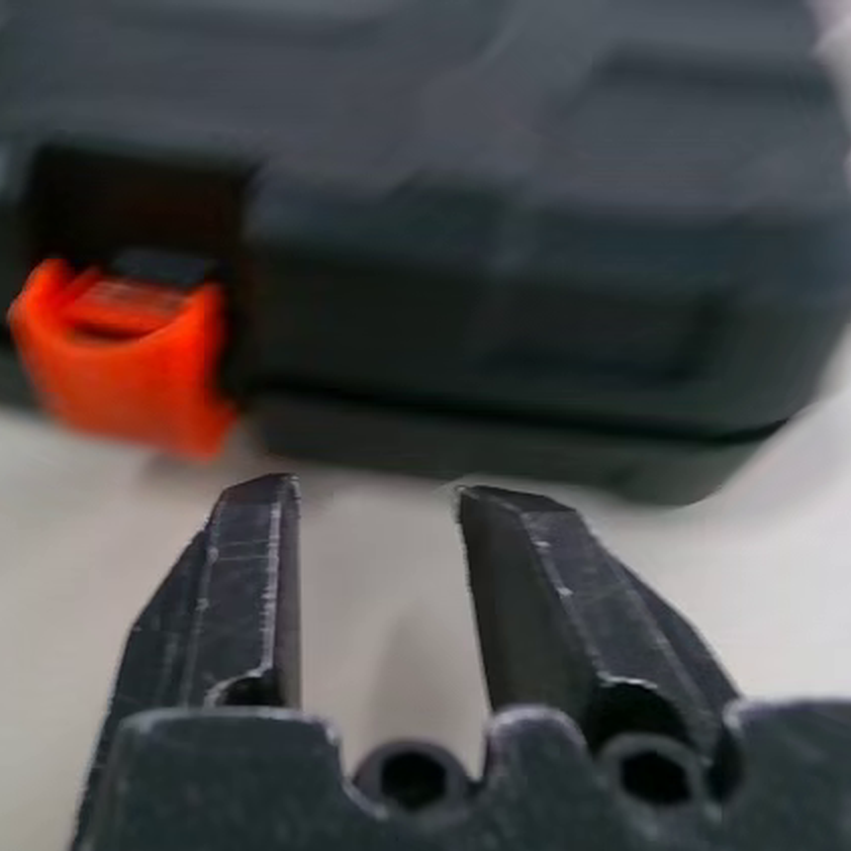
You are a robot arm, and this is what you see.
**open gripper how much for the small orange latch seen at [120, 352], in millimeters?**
32 millimeters

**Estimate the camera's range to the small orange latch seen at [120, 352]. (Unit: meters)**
0.120 meters

